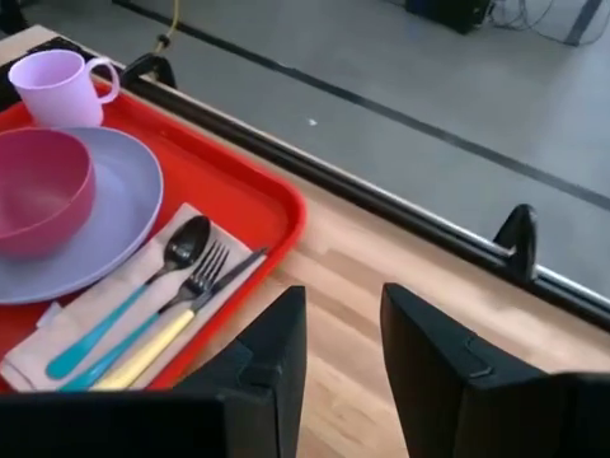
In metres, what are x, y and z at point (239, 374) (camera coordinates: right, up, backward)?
(-0.010, -0.021, -0.060)

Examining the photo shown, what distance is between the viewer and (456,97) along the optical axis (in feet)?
7.425

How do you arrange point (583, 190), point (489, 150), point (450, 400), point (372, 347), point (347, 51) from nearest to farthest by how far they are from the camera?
point (450, 400) → point (372, 347) → point (583, 190) → point (489, 150) → point (347, 51)

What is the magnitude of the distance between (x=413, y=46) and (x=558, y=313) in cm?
257.0

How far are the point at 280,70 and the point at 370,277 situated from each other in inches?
87.74

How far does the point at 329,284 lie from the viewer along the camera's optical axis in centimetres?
43.7

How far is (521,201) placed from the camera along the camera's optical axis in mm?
1729

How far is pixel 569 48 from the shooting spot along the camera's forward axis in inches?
100.16

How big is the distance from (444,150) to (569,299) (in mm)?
1653

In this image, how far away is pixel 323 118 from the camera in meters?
2.134

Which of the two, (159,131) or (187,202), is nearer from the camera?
(187,202)

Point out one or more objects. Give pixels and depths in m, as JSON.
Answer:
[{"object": "black frame rail", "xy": [446, 242], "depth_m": 0.465}]

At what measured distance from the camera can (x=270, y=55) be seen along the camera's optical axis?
8.442ft

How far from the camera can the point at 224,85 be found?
2340 millimetres

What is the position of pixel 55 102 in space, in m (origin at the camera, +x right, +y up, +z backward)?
(-0.308, 0.156, -0.503)

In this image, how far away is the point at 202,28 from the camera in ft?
9.151

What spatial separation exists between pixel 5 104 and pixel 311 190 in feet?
1.566

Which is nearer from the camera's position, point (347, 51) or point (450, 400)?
point (450, 400)
